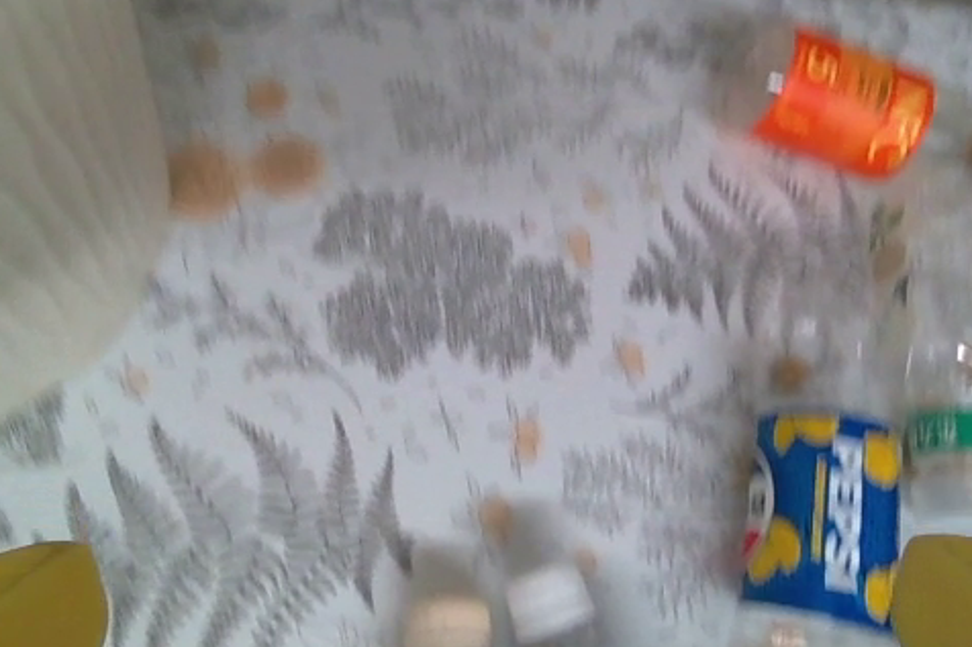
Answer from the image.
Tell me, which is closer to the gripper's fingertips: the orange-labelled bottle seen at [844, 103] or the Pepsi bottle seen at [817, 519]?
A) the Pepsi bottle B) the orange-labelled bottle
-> A
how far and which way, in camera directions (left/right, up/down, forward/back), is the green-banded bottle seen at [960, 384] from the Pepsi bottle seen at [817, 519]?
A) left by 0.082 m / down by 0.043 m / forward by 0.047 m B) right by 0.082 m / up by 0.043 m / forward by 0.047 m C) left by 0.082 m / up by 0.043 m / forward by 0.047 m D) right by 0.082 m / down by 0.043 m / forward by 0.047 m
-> B
